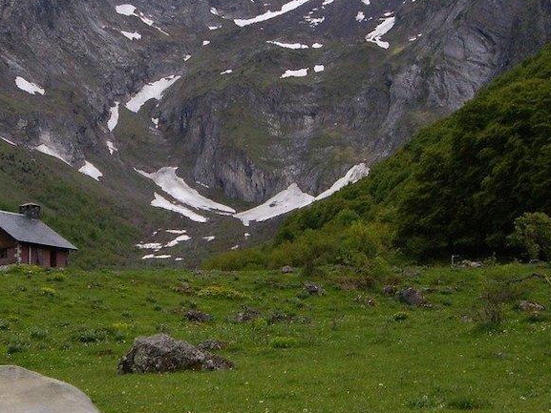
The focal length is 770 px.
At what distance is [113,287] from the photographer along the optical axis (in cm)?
5197

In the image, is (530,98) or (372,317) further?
(530,98)

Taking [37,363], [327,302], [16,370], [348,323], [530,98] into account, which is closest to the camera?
[16,370]

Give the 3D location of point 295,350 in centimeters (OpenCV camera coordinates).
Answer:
(74, 585, 3196)

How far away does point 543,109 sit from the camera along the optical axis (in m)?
70.9

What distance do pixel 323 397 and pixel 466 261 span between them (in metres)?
44.0

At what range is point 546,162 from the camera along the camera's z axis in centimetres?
6381

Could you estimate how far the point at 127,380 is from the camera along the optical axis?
2642 centimetres

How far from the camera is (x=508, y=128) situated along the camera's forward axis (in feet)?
237

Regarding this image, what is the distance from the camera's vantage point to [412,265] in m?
68.6

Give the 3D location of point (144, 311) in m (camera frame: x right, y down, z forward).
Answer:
(-7.88, 6.27, 45.77)

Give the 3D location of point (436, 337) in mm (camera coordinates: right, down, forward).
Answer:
(6338, 5183, 31834)

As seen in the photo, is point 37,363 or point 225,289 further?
point 225,289

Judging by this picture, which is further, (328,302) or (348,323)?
(328,302)

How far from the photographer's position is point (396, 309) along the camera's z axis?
43.5m

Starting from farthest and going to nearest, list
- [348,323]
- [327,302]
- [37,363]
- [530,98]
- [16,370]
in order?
1. [530,98]
2. [327,302]
3. [348,323]
4. [37,363]
5. [16,370]

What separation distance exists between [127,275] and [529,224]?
3065cm

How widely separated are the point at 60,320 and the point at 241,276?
19732 mm

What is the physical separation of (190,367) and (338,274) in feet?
84.7

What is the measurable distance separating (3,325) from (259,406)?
72.7ft

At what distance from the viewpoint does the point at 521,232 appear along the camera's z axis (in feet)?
132

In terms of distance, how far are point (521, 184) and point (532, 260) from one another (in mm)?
13839

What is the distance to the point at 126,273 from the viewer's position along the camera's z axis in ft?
194
